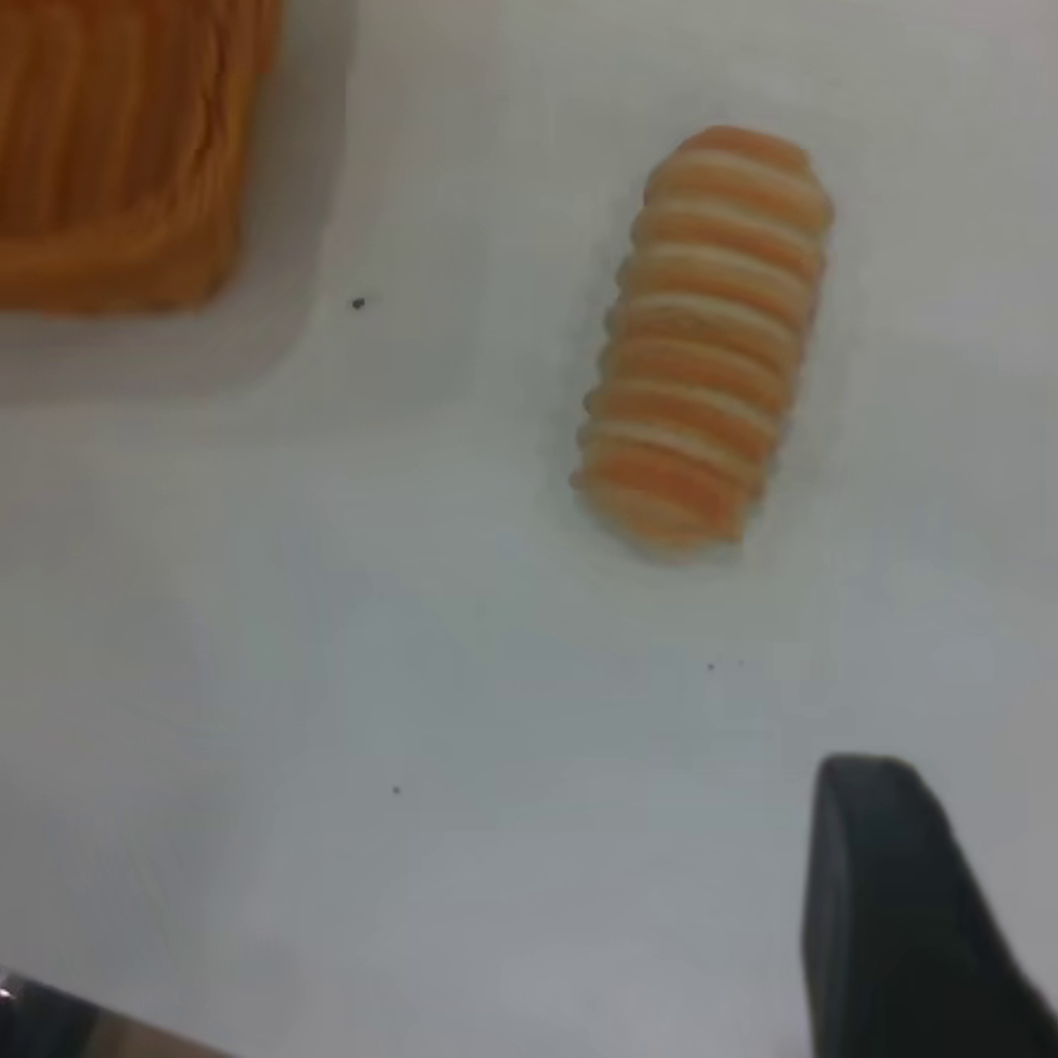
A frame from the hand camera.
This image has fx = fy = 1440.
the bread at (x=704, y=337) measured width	6.2 centimetres
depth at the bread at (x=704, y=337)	44.2 centimetres
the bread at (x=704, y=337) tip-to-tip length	14.5 centimetres
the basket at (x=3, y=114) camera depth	53.2 centimetres
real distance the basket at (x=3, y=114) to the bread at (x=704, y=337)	27.5 centimetres
